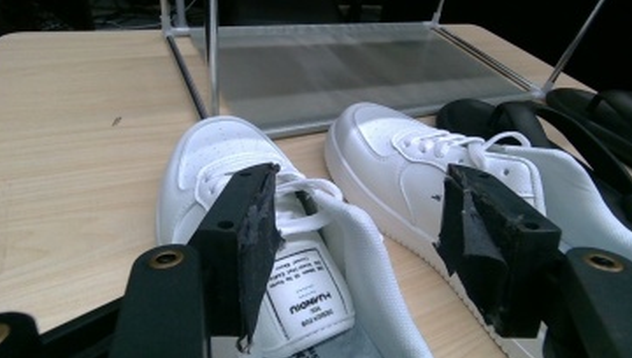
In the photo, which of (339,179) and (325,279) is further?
(339,179)

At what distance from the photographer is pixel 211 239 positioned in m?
0.074

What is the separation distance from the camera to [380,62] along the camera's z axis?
0.556 metres

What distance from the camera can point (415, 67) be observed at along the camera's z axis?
22.03 inches

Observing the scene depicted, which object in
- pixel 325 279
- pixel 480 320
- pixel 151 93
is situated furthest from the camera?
pixel 151 93

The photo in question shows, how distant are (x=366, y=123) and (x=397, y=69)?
0.264 meters

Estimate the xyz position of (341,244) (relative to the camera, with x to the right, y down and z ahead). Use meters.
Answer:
(0.014, 0.036, 0.206)

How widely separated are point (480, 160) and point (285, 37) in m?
0.421

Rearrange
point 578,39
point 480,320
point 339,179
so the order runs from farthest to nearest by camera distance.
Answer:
point 578,39
point 339,179
point 480,320

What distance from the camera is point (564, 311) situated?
6.8 cm

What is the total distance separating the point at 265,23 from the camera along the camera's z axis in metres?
1.152

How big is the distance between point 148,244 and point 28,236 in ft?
0.256

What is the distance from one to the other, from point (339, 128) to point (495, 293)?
0.261 m

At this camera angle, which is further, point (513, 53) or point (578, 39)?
point (513, 53)

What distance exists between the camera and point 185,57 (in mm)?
481

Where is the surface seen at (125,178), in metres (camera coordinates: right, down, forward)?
(-0.155, -0.001, 0.315)

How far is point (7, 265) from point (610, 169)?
0.486 meters

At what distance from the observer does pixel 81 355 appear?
6.3cm

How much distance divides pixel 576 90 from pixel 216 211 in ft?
2.010

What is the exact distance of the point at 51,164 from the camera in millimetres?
317

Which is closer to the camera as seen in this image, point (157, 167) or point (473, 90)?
point (157, 167)

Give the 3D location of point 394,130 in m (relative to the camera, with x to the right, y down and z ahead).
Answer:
(0.064, -0.039, 0.308)

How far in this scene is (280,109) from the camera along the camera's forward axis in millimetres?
414
